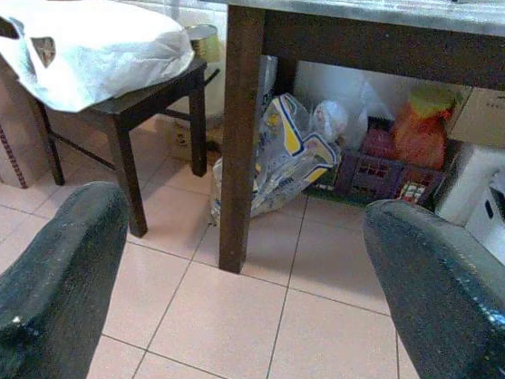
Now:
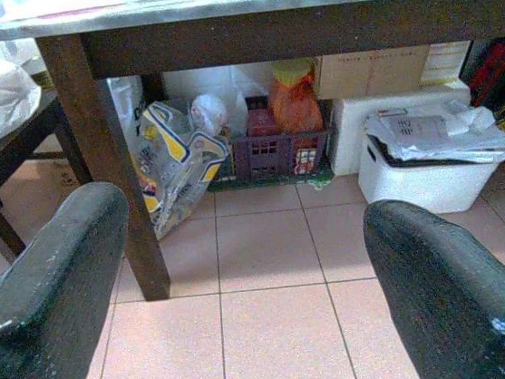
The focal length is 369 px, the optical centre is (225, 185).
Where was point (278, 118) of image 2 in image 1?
[398, 144]
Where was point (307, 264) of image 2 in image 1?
[382, 293]
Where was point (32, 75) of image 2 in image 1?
[190, 40]
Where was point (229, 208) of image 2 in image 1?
[319, 215]
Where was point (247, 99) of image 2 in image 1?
[370, 118]
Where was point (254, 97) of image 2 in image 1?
[377, 118]
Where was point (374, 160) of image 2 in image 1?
[491, 216]
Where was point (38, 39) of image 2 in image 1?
[231, 7]
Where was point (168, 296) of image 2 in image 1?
[238, 272]
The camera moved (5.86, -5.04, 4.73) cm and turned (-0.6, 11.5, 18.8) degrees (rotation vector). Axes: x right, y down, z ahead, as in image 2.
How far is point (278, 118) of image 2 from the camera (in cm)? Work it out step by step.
Same point in image 1: (398, 144)
Lens distortion: small
Without the rotation = (398, 144) rotated by (0.6, -11.5, -18.8) degrees = (295, 104)
Shift in x = 295 - 278 = 17 px
Pixels from centre = 295 - 225 = 70 px
Depth = (focal length * move right - pixels from centre * move ahead) / shift = (369 * 5.86 - 70 * 4.73) / 17 = (2162.34 - 331.1) / 17 = 1831.24 / 17 = 107.7 cm
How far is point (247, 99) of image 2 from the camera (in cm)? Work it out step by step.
Same point in image 1: (370, 118)
Lens distortion: small
Without the rotation = (370, 118) rotated by (0.6, -11.5, -18.8) degrees = (263, 88)
Shift in x = 263 - 247 = 16 px
Pixels from centre = 263 - 225 = 38 px
Depth = (focal length * move right - pixels from centre * move ahead) / shift = (369 * 5.86 - 38 * 4.73) / 16 = (2162.34 - 179.74) / 16 = 1982.6 / 16 = 123.9 cm
